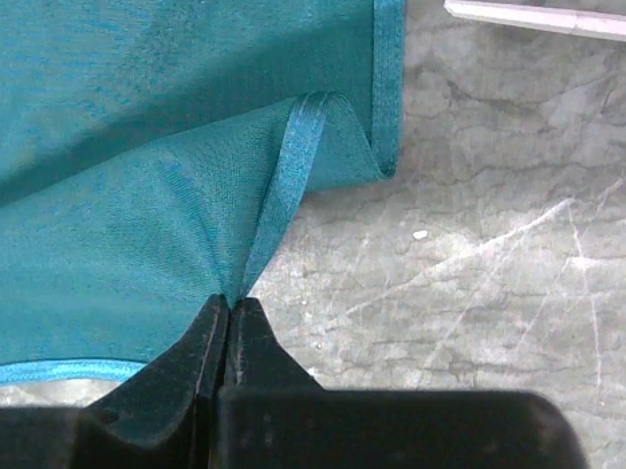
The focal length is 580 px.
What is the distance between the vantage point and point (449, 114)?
0.601ft

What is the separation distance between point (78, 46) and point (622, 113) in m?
0.173

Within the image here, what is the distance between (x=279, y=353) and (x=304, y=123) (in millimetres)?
60

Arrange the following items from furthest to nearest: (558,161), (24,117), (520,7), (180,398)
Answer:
(24,117) > (558,161) > (520,7) > (180,398)

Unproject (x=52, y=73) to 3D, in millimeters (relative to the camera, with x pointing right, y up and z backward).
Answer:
(-92, 57, -198)

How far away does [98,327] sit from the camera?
0.740 feet

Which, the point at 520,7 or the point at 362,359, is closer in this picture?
the point at 520,7

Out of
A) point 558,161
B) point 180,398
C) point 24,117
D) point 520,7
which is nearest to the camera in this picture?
point 180,398

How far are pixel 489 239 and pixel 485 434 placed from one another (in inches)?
6.64

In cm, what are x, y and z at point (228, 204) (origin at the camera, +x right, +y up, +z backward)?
(-2.1, 0.8, -14.4)

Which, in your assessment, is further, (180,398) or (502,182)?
(502,182)

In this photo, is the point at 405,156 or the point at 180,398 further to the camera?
the point at 405,156

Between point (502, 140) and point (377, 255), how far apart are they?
0.178 feet

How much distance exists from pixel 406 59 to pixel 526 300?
0.292 ft

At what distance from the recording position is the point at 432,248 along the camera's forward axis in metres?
0.199

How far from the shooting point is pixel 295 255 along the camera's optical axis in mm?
207

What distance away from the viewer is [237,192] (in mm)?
143

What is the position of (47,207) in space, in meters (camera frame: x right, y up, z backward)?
(-0.099, 0.010, -0.207)

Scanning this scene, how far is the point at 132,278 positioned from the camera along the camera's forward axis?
207 mm

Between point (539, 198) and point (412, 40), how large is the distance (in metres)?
0.063

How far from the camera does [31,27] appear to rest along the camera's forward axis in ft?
0.633

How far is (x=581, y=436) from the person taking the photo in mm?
217

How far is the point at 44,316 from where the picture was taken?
228mm
